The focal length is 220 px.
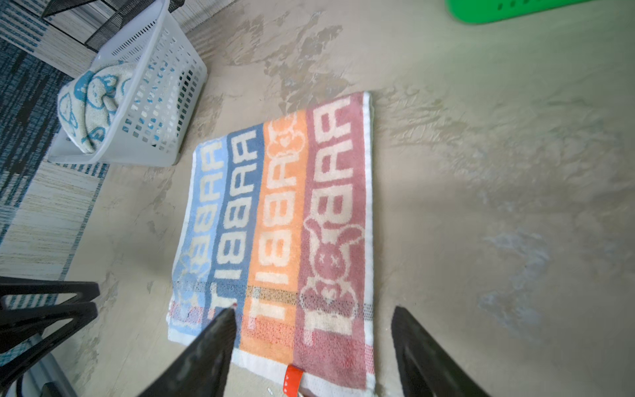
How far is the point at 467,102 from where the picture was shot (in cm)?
18.0

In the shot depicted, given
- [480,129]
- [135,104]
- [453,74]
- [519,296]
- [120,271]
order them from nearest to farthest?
1. [519,296]
2. [480,129]
3. [453,74]
4. [135,104]
5. [120,271]

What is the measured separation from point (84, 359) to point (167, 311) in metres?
0.219

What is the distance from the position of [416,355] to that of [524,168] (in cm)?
14.8

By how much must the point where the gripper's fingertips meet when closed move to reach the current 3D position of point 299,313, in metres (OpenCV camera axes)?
(-0.012, 0.047, 0.103)

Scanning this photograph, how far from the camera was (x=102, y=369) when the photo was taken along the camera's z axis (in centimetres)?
33.3

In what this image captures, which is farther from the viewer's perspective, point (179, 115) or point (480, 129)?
point (179, 115)

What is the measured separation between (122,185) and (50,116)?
27.0 centimetres

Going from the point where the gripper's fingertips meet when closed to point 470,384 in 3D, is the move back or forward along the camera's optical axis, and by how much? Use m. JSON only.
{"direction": "back", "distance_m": 0.035}

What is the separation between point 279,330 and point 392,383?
0.320ft

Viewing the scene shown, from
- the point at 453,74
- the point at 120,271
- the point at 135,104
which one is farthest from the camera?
the point at 120,271

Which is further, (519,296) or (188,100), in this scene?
(188,100)

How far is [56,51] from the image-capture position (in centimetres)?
54.8

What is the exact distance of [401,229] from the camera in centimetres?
18.1

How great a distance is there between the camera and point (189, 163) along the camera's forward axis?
0.375 metres

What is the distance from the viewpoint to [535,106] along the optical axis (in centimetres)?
15.7

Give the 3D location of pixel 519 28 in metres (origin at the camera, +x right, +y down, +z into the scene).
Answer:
(0.162, -0.123, 0.176)

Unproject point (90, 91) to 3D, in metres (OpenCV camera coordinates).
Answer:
(-0.362, -0.157, 0.360)

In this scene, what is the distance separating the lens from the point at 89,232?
0.516 metres

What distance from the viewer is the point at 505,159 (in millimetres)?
157

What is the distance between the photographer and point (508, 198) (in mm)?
150

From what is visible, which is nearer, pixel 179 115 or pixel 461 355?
pixel 461 355

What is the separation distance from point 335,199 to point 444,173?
9.1cm

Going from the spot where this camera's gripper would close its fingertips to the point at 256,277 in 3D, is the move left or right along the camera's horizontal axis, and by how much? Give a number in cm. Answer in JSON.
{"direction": "left", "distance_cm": 5.8}

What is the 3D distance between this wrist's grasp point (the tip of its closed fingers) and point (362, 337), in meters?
0.097

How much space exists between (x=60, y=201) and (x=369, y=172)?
2.525 feet

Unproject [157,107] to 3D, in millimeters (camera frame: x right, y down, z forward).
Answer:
(-244, -129, 348)
